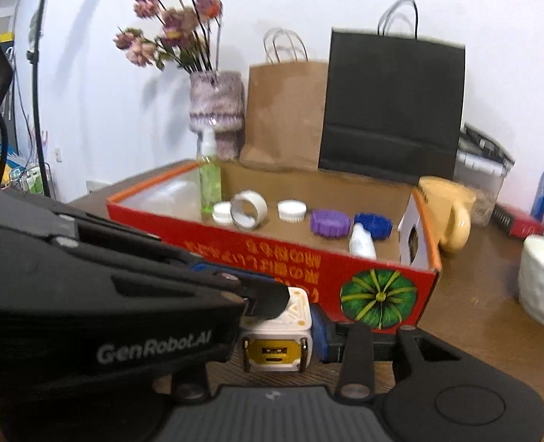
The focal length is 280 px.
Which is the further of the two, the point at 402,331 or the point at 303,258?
the point at 303,258

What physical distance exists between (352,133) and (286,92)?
0.598 ft

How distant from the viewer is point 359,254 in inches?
10.90

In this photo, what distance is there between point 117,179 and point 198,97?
0.683 metres

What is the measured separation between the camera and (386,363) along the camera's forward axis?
7.07 inches

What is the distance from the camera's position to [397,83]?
0.417m

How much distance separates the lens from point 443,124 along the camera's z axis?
40.0 centimetres

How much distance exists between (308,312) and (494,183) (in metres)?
0.483

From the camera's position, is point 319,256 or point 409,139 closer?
point 319,256

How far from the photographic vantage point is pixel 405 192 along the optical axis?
0.368 meters

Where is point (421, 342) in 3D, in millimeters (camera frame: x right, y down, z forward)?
(50, 40, 78)

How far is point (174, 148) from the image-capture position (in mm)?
855

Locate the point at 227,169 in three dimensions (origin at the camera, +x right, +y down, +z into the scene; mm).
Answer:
(-74, -88, 466)

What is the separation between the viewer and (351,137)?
493 millimetres

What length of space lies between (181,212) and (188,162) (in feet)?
1.567

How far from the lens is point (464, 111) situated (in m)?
0.456

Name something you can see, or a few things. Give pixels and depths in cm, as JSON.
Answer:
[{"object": "white cube", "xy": [274, 348], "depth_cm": 11.4}, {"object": "red cardboard box", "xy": [274, 251], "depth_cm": 21.2}]

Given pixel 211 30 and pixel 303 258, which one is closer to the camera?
pixel 303 258
